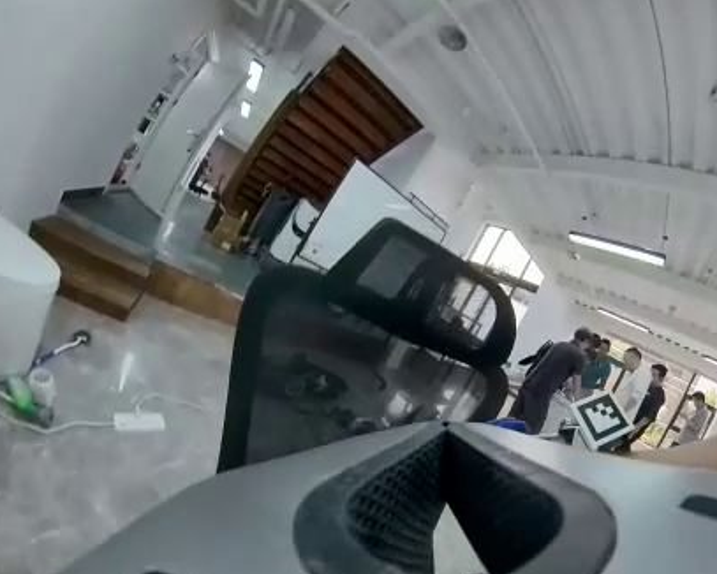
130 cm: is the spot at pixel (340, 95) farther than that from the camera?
yes
